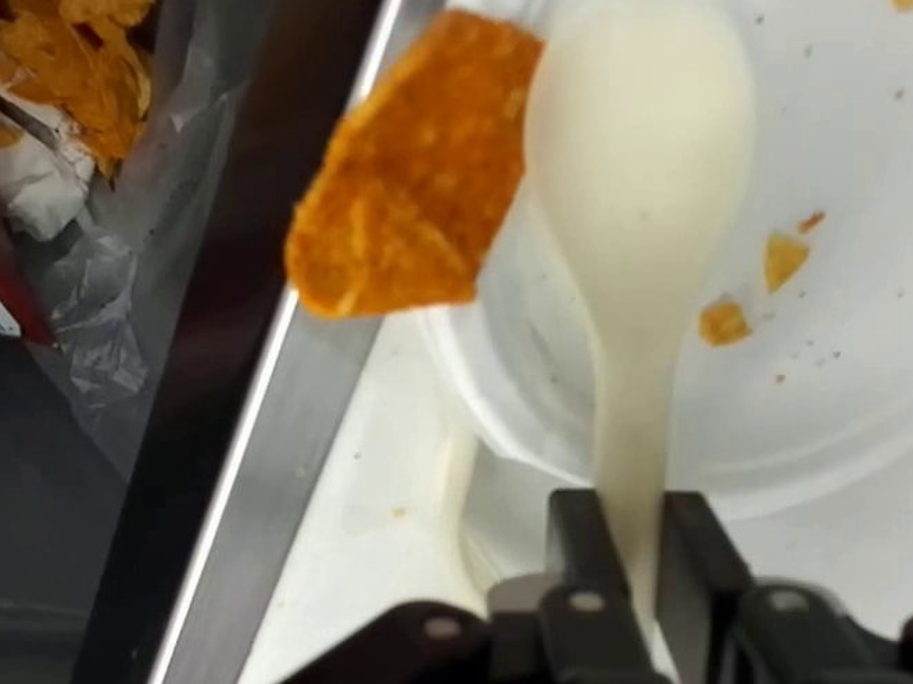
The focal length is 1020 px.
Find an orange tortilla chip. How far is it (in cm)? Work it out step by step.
Position in the image: (422, 169)
Endpoints: (360, 315), (480, 17)
Size in pixels = √((480 − 360)² + (315 − 17)²) = 321 px
Real size ≈ 5.1 cm
Depth = focal length × real size ÷ size in pixels = 1020 × 5.1 ÷ 321 = 16.2 cm
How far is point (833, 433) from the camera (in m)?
0.223
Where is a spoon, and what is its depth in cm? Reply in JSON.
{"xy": [637, 114], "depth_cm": 16.4}
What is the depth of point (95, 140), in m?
0.459
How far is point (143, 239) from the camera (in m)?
0.434
